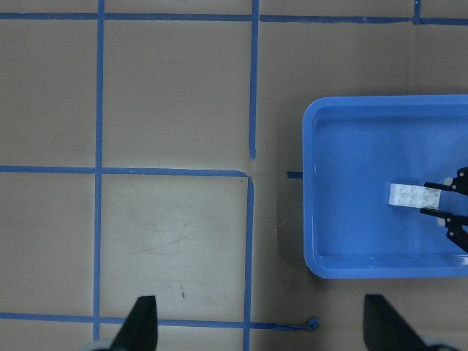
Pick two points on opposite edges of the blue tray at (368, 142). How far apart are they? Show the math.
Physical size ≈ 26.5 cm
Opposite edges: (385, 97), (387, 277)
Size in pixels = √((387 - 385)² + (277 - 97)²) = 180 px
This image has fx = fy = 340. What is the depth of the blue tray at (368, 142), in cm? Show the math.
Depth = focal length · physical size / size in pixels = 340 · 26.5 / 180 = 50.1 cm
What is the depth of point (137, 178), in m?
0.539
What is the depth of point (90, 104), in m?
0.538
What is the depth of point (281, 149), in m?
0.532
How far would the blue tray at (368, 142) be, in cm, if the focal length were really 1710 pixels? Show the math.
Depth = focal length · physical size / size in pixels = 1710 · 26.5 / 180 = 251.8 cm
